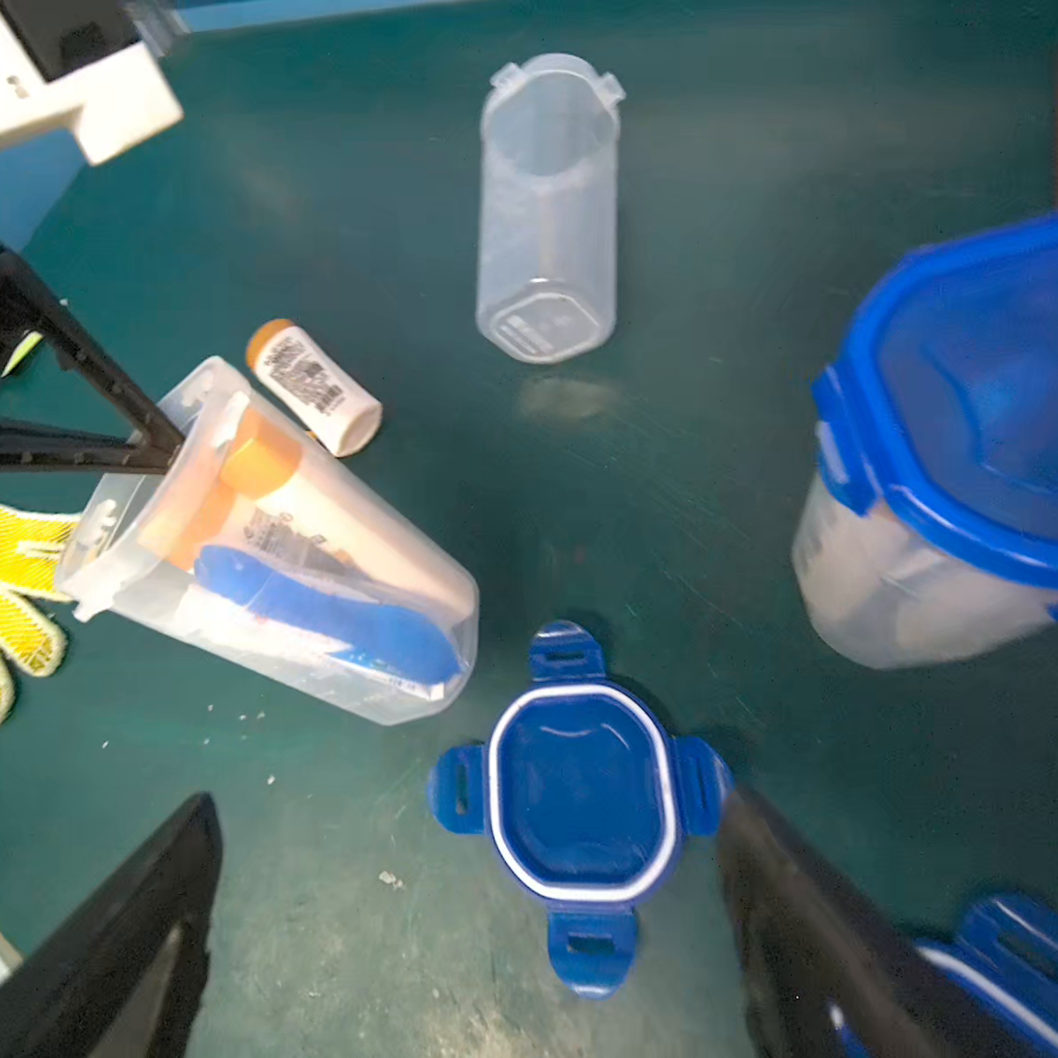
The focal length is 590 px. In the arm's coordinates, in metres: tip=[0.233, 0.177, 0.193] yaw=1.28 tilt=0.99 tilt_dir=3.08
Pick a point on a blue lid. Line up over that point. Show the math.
Blue lid: pixel (583, 824)
Spot straight below the gripper: (598, 834)
Error right in the image ~ -0.006 m
Error up in the image ~ 0.003 m
Image right, in the arm's axes = (cos(yaw), sin(yaw)) = (cos(1.28), sin(1.28)) = (0.287, 0.958)
Image up, in the arm's axes = (-sin(yaw), cos(yaw)) = (-0.958, 0.287)
Move = error right * image right + error up * image up = -0.006 * (0.287, 0.958) + 0.003 * (-0.958, 0.287) = (-0.005, -0.005) m
Target = tip + move = (0.233, 0.177) + (-0.005, -0.005) = (0.228, 0.172) m
Distance to move = sqrt((-0.005)**2 + (-0.005)**2) = 0.007 m
Lined up to begin with (within 0.02 m)? 0.007 < 0.02, so yes
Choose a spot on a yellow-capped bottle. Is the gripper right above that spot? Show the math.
Yellow-capped bottle: pixel (263, 462)
Spot straight below the gripper: (598, 834)
Error right in the image ~ -0.080 m
Error up in the image ~ 0.099 m
Image right, in the arm's axes = (cos(yaw), sin(yaw)) = (cos(1.28), sin(1.28)) = (0.287, 0.958)
Image up, in the arm's axes = (-sin(yaw), cos(yaw)) = (-0.958, 0.287)
Move = error right * image right + error up * image up = -0.080 * (0.287, 0.958) + 0.099 * (-0.958, 0.287) = (-0.118, -0.048) m
Target = tip + move = (0.233, 0.177) + (-0.118, -0.048) = (0.115, 0.129) m
Distance to move = sqrt((-0.118)**2 + (-0.048)**2) = 0.127 m
Lined up (within 0.02 m)? 0.127 >= 0.02, so no
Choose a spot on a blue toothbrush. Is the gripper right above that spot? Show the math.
Blue toothbrush: pixel (342, 609)
Spot straight below the gripper: (598, 834)
Error right in the image ~ -0.073 m
Error up in the image ~ 0.067 m
Image right, in the arm's axes = (cos(yaw), sin(yaw)) = (cos(1.28), sin(1.28)) = (0.287, 0.958)
Image up, in the arm's axes = (-sin(yaw), cos(yaw)) = (-0.958, 0.287)
Move = error right * image right + error up * image up = -0.073 * (0.287, 0.958) + 0.067 * (-0.958, 0.287) = (-0.085, -0.051) m
Target = tip + move = (0.233, 0.177) + (-0.085, -0.051) = (0.148, 0.126) m
Distance to move = sqrt((-0.085)**2 + (-0.051)**2) = 0.099 m
Lined up (within 0.02 m)? 0.099 >= 0.02, so no
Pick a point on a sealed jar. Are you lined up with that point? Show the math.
Sealed jar: pixel (1035, 439)
Spot straight below the gripper: (598, 834)
Error right in the image ~ 0.119 m
Error up in the image ~ 0.072 m
Image right, in the arm's axes = (cos(yaw), sin(yaw)) = (cos(1.28), sin(1.28)) = (0.287, 0.958)
Image up, in the arm's axes = (-sin(yaw), cos(yaw)) = (-0.958, 0.287)
Move = error right * image right + error up * image up = 0.119 * (0.287, 0.958) + 0.072 * (-0.958, 0.287) = (-0.035, 0.135) m
Target = tip + move = (0.233, 0.177) + (-0.035, 0.135) = (0.198, 0.312) m
Distance to move = sqrt((-0.035)**2 + 0.135**2) = 0.139 m
Lined up (within 0.02 m)? 0.139 >= 0.02, so no
